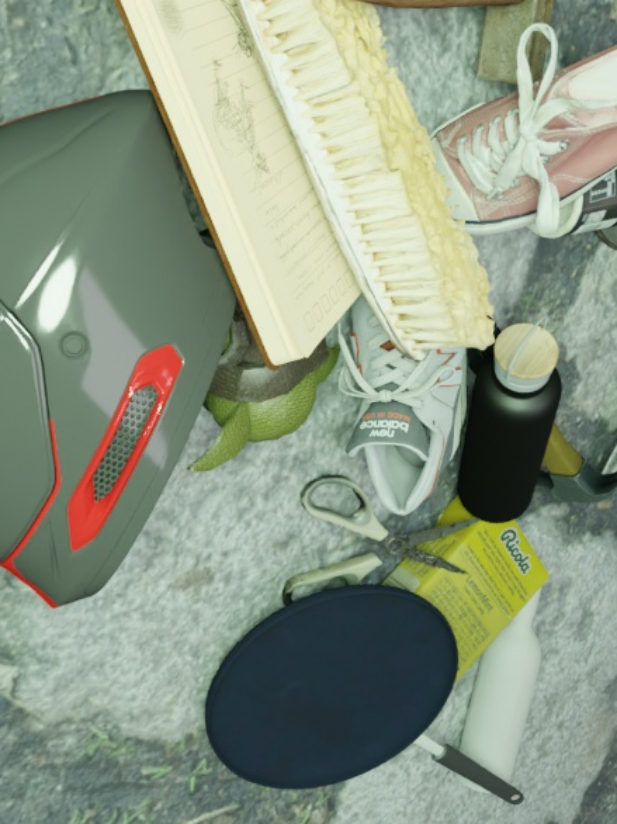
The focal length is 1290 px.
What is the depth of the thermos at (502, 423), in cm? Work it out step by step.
Edge pixels: (521, 323), (500, 522)
Real size parallel to the image plane ≈ 14.5 cm
Size in the image = sqrt((521 - 500)^2 + (522 - 323)^2) = 200 px
Depth = focal length * real size / size in the image = 1290 * 14.5 / 200 = 93.5 cm
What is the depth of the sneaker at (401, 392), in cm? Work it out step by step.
Edge pixels: (378, 318), (386, 510)
Real size parallel to the image plane ≈ 12.8 cm
Size in the image = sqrt((386 - 378)^2 + (510 - 318)^2) = 192 px
Depth = focal length * real size / size in the image = 1290 * 12.8 / 192 = 86.0 cm
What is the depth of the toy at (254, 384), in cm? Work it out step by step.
Edge pixels: (244, 317), (190, 470)
Real size parallel to the image plane ≈ 10.1 cm
Size in the image = sqrt((244 - 190)^2 + (470 - 317)^2) = 162 px
Depth = focal length * real size / size in the image = 1290 * 10.1 / 162 = 80.4 cm
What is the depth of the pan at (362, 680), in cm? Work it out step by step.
Edge pixels: (223, 764), (507, 782)
Real size parallel to the image plane ≈ 22.6 cm
Size in the image = sqrt((507 - 223)^2 + (782 - 764)^2) = 285 px
Depth = focal length * real size / size in the image = 1290 * 22.6 / 285 = 102.3 cm
